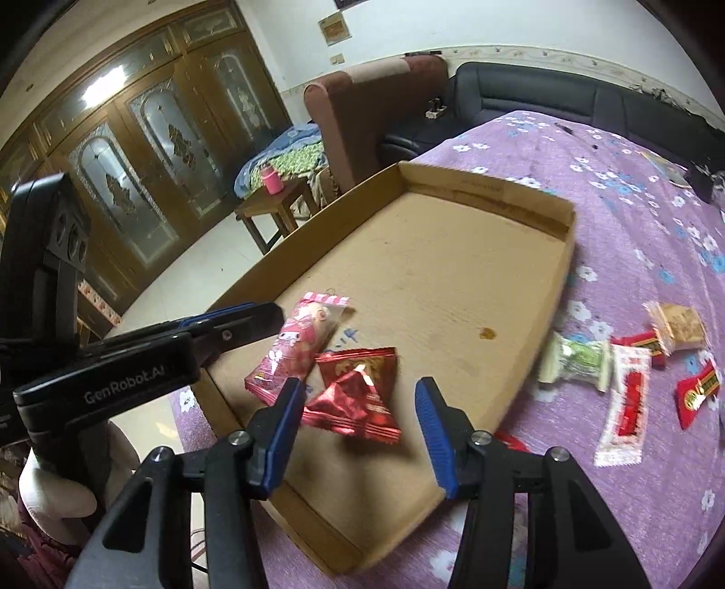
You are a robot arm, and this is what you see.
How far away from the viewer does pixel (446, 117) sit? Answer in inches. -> 46.6 inches
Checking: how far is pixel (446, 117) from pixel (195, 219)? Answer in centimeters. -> 252.8 centimeters
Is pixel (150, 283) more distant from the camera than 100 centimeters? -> Yes
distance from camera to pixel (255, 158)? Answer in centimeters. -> 211.0 centimeters
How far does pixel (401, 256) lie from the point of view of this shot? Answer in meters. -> 0.234 meters
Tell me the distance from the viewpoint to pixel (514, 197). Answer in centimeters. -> 21.4 centimeters
